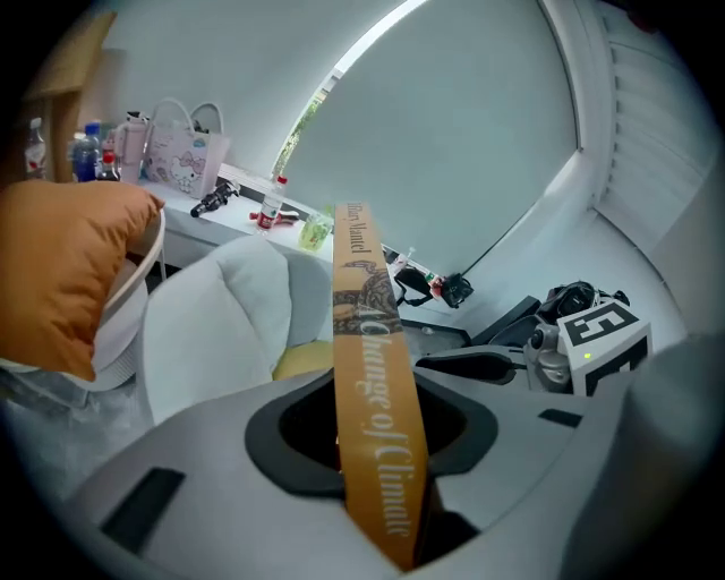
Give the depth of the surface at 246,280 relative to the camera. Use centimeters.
30.1
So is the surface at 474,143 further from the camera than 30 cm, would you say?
Yes
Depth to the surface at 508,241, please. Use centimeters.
128.8
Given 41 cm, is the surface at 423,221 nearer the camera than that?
No
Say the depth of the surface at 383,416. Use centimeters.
6.8
